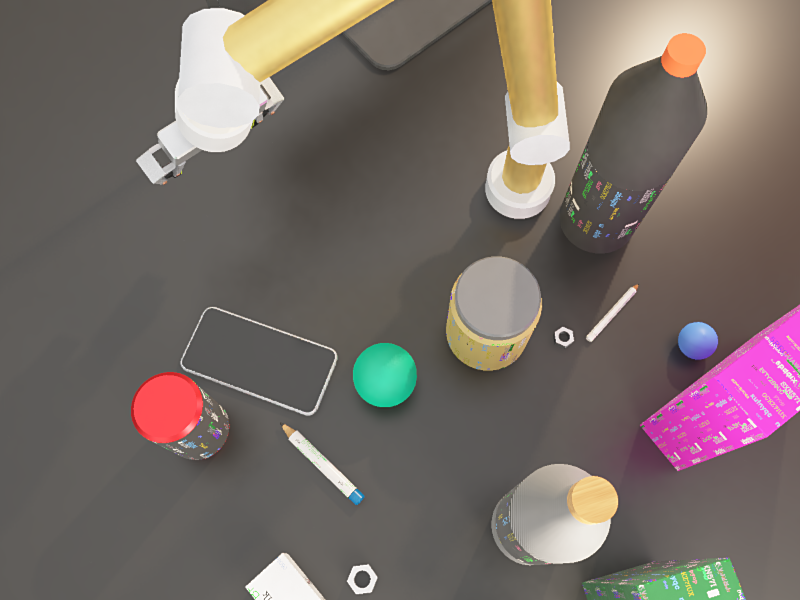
Input: Not the pixel distance, the real one: how far is the marker at pixel (323, 465) from the point at (729, 465), in inches? A rough figure will do.
Output: 17
Input: If I drew a straight line from the bottle at pixel (554, 516) to the can at pixel (179, 416), how long would it be, in inches? A rough figure will do.
Output: 14
Input: Compute the depth of the can at pixel (179, 416) in camera coordinates. Report lengths in inches. A rough figure will do.
Output: 28
Input: Taking depth into account, what's the distance between the point at (296, 58) and the point at (716, 438), in inches? A rough figure will do.
Output: 19
Input: Give me the depth of the bottle at pixel (554, 516). Report lengths in inches. A rough figure will do.
Output: 23
Input: Range to the marker at pixel (323, 465), in inches? A rough figure will do.
Output: 32
